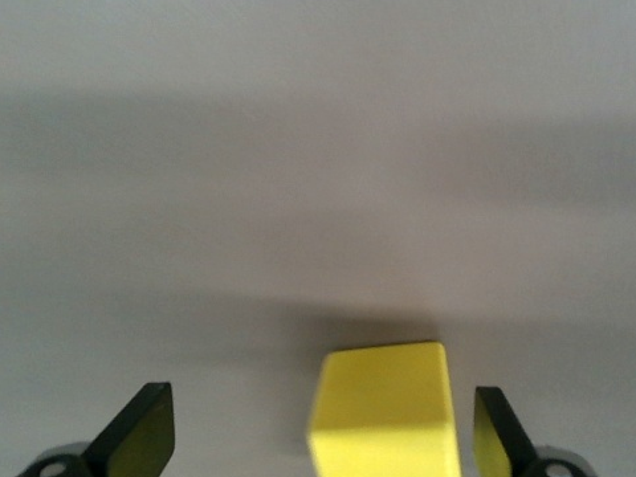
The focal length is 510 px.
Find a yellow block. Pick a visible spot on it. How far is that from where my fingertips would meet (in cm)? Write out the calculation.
Where the fingertips would meet: at (328, 399), depth ≈ 16.4 cm
Yellow block: at (387, 433), depth ≈ 17.1 cm
Ahead = object depth − fingertip depth = 17.1 − 16.4 = 0.7 cm
Right of the fingertips ≈ 1.9 cm
Down from the fingertips ≈ 1.4 cm
Straight-line distance = √(ahead² + right² + down²) = √(0.7² + 1.9² + 1.4²) = 2.5 cm
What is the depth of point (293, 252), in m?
0.206
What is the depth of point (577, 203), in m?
0.188
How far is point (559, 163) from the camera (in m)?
0.183
